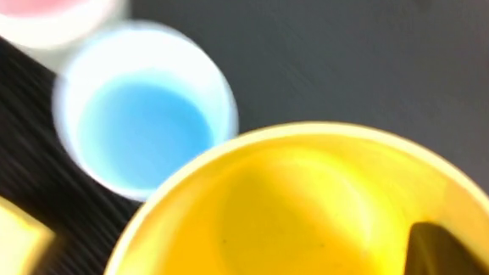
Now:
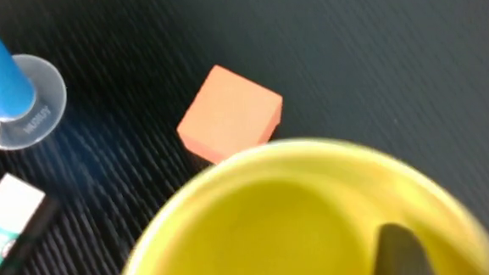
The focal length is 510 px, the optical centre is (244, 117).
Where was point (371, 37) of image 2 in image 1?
out of view
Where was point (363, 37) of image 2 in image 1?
out of view
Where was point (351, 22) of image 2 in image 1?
out of view
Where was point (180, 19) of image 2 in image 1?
out of view
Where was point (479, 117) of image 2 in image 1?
out of view
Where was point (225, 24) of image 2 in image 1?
out of view
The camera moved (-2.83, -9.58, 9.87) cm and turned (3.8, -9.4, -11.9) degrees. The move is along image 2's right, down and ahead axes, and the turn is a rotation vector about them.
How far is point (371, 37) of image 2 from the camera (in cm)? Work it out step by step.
In image 1: out of view, so can't triangulate
Estimated depth ≈ 27.7 cm
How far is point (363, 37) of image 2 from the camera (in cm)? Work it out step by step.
In image 1: out of view, so can't triangulate
Estimated depth ≈ 27.7 cm
